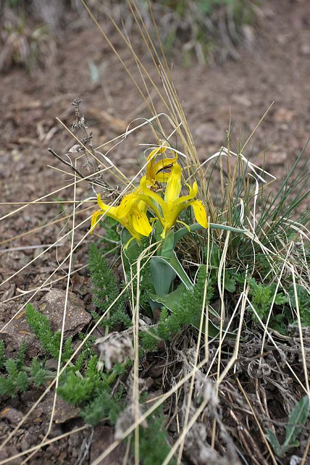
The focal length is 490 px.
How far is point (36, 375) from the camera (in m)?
0.257
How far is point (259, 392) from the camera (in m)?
0.274
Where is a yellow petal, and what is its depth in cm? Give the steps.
Location: (173, 185)
Edge pixels: (168, 207), (177, 163)
Size in pixels = sqrt((177 - 168)**2 + (207 - 163)**2) = 45 px
Real size ~ 2.5 cm
Depth = focal length * real size / size in pixels = 490 * 2.5 / 45 = 27.2 cm
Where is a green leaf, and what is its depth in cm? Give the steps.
Location: (177, 302)
Edge pixels: (151, 294), (233, 337)
Size in pixels = sqrt((233 - 151)**2 + (337 - 294)**2) = 93 px
Real size ~ 5.3 cm
Depth = focal length * real size / size in pixels = 490 * 5.3 / 93 = 27.9 cm
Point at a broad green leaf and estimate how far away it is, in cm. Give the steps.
Location: (161, 275)
Edge pixels: (158, 257), (165, 293)
Size in pixels = sqrt((165 - 158)**2 + (293 - 257)**2) = 37 px
Real size ~ 2.2 cm
Depth = focal length * real size / size in pixels = 490 * 2.2 / 37 = 29.1 cm
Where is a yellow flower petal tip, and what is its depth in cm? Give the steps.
Location: (200, 213)
Edge pixels: (195, 200), (205, 228)
Size in pixels = sqrt((205 - 195)**2 + (228 - 200)**2) = 30 px
Real size ~ 1.5 cm
Depth = focal length * real size / size in pixels = 490 * 1.5 / 30 = 24.5 cm
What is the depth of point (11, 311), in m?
0.318
